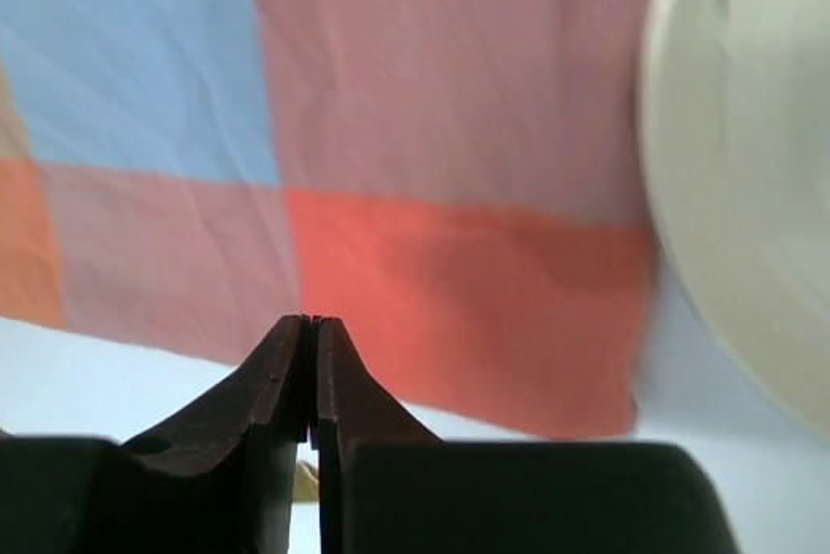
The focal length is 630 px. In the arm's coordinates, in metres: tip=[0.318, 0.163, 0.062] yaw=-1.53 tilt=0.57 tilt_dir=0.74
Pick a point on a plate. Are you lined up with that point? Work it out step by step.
Plate: pixel (736, 50)
Going straight down, the gripper lands at: (370, 260)
Error right in the picture ≈ 0.081 m
Error up in the picture ≈ 0.064 m
Picture right, in the arm's axes = (cos(yaw), sin(yaw)) = (cos(-1.53), sin(-1.53)) = (0.041, -0.999)
Picture up, in the arm's axes = (-sin(yaw), cos(yaw)) = (0.999, 0.041)
Move = error right × picture right + error up × picture up = 0.081 × (0.041, -0.999) + 0.064 × (0.999, 0.041) = (0.067, -0.078) m
Target = tip + move = (0.318, 0.163) + (0.067, -0.078) = (0.385, 0.085) m
Length of the move = √(0.067² + (-0.078)²) = 0.103 m
Lined up (within 0.02 m)? 0.103 ≥ 0.02, so no
